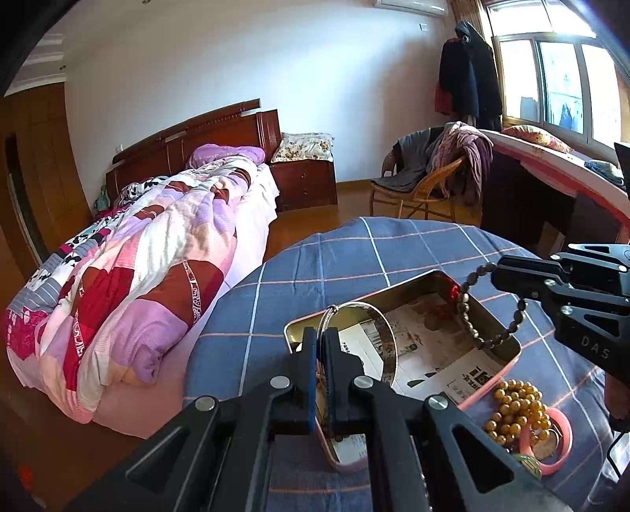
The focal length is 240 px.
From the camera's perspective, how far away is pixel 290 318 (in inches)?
11.58

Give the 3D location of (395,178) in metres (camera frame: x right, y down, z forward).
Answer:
(0.438, -0.521, 1.235)

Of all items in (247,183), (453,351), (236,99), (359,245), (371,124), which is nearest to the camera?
(453,351)

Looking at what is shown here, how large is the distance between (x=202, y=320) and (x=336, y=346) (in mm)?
477

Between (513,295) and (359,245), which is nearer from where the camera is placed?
(513,295)

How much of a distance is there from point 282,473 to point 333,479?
4.1cm

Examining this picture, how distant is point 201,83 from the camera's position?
158.5 centimetres

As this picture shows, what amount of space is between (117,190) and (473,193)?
3.07 m

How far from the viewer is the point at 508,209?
113.5 cm

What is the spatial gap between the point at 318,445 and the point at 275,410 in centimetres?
14.7

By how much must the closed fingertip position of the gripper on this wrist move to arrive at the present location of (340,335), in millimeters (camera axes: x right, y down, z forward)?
(26, 37, 136)

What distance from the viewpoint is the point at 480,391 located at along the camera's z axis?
0.14 meters

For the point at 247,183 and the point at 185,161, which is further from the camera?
the point at 185,161

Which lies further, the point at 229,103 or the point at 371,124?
the point at 371,124

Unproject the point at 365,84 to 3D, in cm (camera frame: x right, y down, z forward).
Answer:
(44.7, -175.4, 174.5)

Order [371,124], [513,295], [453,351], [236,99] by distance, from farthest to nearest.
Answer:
1. [371,124]
2. [236,99]
3. [513,295]
4. [453,351]

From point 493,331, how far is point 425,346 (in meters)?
0.08

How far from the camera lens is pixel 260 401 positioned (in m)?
0.07

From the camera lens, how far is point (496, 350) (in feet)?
0.64

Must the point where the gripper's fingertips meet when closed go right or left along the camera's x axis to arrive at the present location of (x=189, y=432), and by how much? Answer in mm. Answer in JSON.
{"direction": "left", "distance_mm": 35}

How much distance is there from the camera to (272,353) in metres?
0.25

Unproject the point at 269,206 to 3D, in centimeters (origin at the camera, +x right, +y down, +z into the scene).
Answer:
(-31.9, -43.5, 156.6)

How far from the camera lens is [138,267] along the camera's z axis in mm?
571

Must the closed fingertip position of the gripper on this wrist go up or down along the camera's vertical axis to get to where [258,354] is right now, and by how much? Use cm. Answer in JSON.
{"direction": "down", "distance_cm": 5.7}

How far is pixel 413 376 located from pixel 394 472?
0.656 ft

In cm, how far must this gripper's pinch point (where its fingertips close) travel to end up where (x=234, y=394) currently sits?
14.6

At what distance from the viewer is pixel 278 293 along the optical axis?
1.072 ft
